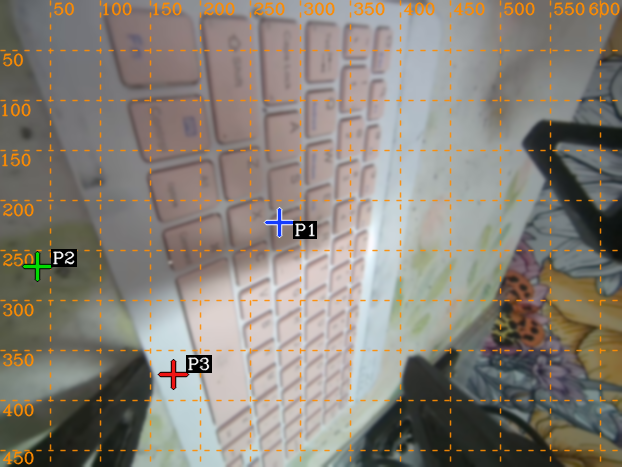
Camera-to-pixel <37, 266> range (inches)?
Approximately 2.4 inches
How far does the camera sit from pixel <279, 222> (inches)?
Approximately 4.2 inches
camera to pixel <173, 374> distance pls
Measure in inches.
Approximately 3.9 inches
